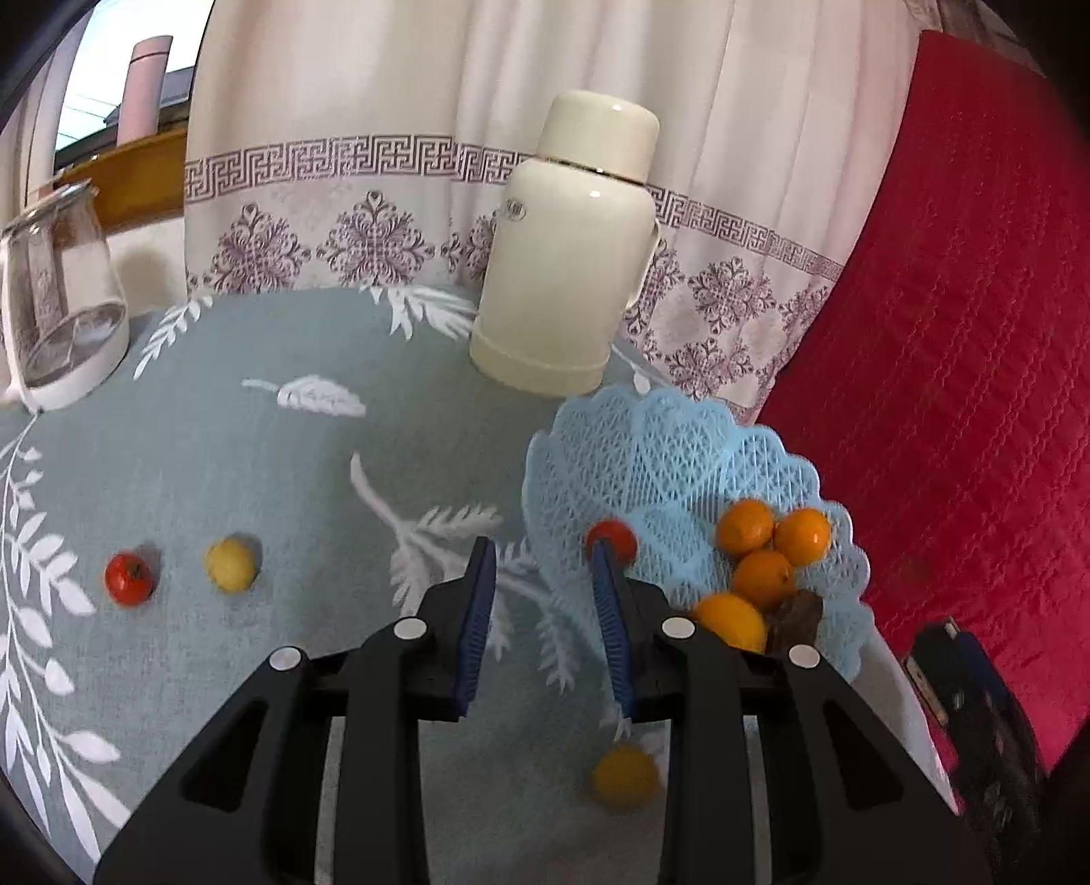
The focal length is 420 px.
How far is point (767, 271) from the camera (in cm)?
69.5
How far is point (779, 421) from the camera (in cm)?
97.6
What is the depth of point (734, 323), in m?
0.692
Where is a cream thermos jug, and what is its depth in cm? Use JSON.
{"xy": [577, 229], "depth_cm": 26.5}
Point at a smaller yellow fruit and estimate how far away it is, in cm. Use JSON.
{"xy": [229, 560], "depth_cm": 14.8}
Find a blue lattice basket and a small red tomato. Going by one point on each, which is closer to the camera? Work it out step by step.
Blue lattice basket: pixel (660, 462), depth ~ 27.5 cm
Small red tomato: pixel (630, 548), depth ~ 20.9 cm
Comparison: 20.9 < 27.5
Closer to the camera: small red tomato
